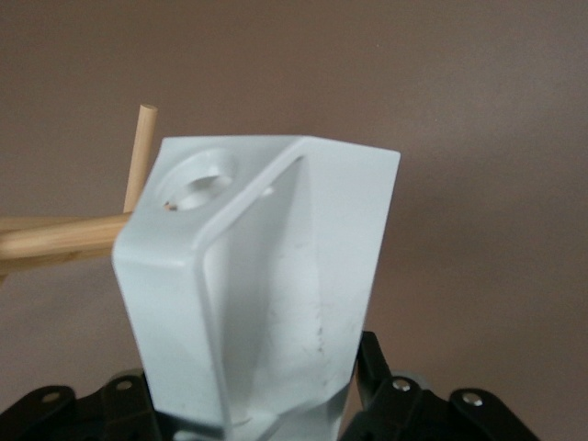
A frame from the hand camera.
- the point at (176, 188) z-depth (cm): 9
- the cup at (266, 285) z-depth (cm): 11
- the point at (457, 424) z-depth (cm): 10
